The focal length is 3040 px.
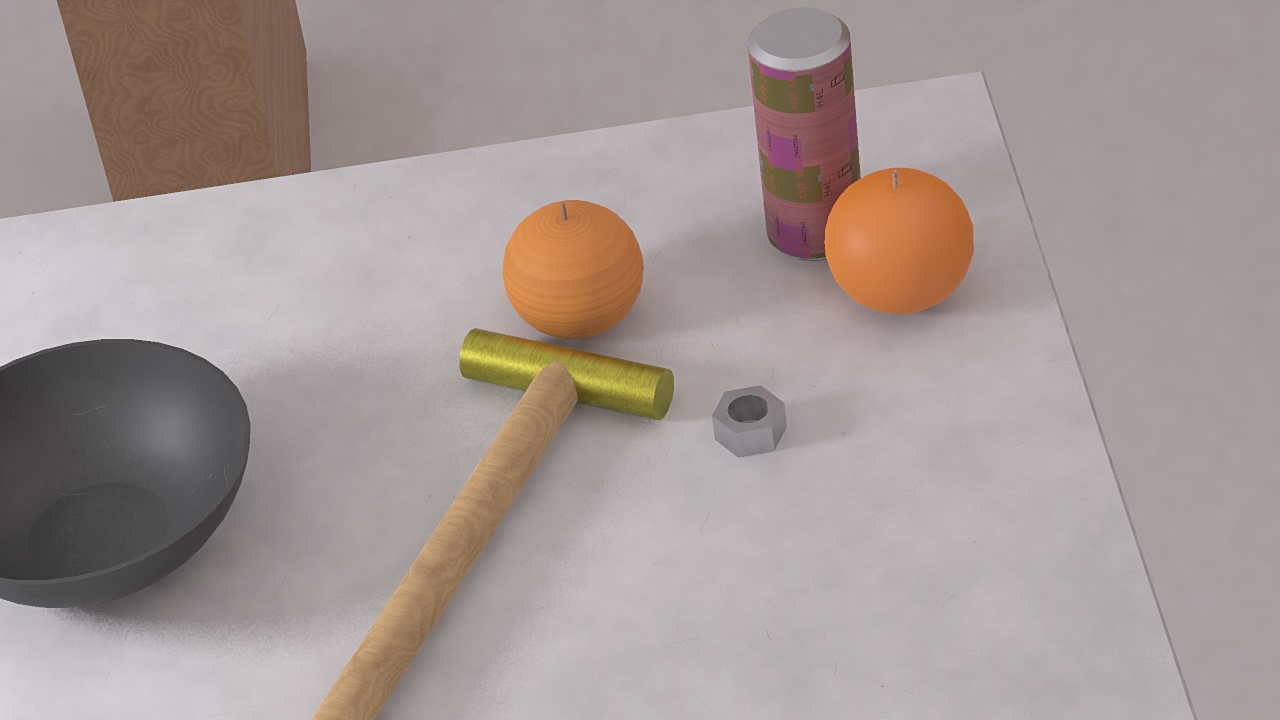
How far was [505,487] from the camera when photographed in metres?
1.499

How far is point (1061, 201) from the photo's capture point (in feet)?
10.067

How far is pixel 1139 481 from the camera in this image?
2758mm

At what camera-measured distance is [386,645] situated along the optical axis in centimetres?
142.1

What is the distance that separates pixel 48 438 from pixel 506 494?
248mm

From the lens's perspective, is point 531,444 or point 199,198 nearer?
point 531,444

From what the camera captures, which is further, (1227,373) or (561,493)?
(1227,373)

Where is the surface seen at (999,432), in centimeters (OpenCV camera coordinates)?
(18.0, 3.6, 152.0)

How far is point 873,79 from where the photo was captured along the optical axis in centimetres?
325.6

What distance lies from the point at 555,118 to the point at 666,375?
1742 millimetres

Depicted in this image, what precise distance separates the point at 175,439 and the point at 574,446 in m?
0.204

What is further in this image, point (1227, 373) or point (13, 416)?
point (1227, 373)

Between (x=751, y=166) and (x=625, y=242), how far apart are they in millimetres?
151

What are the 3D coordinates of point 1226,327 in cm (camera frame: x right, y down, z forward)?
(55.9, -3.1, 290.1)

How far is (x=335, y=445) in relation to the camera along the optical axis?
61.62 inches

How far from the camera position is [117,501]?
5.069 ft

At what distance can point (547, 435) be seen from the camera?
60.24 inches
